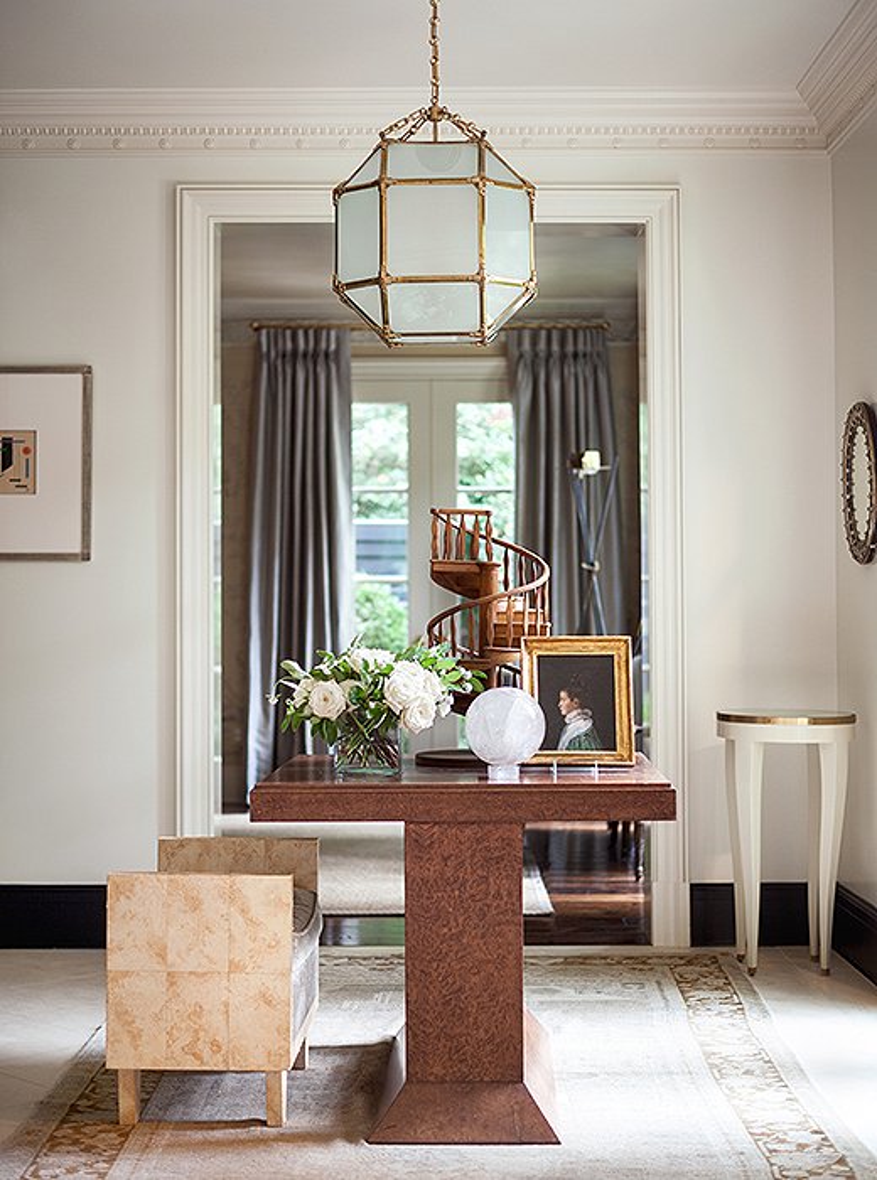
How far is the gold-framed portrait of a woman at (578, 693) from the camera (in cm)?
359.6
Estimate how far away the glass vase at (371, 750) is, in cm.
348.6
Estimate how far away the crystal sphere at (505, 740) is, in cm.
341.0
